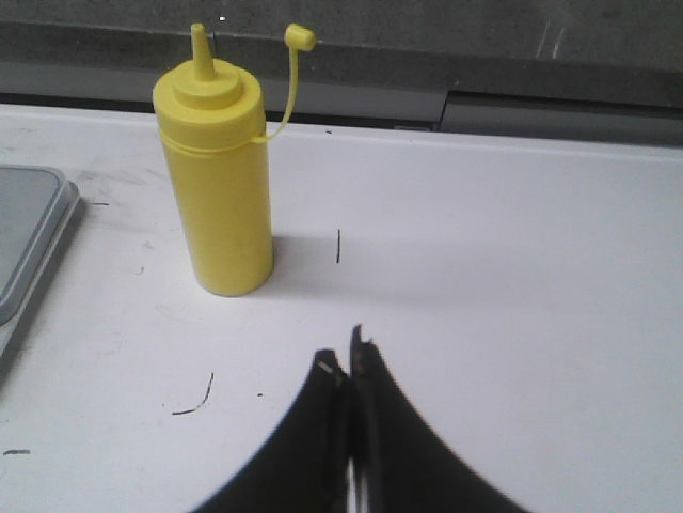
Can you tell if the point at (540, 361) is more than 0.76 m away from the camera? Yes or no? No.
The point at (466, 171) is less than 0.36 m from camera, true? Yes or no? No.
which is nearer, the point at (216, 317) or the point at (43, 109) The point at (216, 317).
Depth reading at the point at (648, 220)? 0.490 m.
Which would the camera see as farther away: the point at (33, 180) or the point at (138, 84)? The point at (138, 84).
